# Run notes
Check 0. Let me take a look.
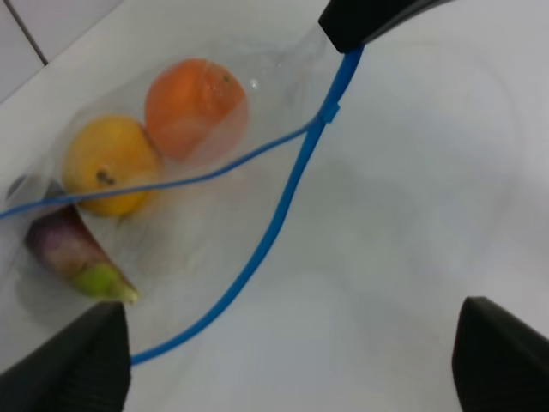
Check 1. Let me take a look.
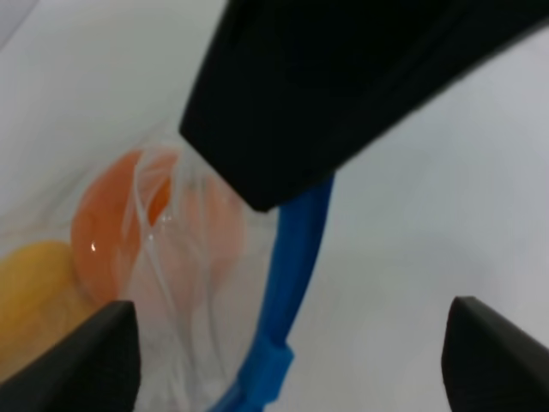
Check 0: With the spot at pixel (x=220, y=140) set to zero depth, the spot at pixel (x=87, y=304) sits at -56 mm.
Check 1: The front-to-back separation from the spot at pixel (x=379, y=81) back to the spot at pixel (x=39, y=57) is 310 mm.
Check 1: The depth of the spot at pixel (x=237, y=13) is 64 mm.
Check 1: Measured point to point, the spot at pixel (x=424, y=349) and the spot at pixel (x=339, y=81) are 212 mm apart.
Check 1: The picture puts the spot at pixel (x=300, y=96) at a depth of 67 mm.
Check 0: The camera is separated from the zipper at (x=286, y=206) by 406 mm.
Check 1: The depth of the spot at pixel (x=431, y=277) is 262 mm.
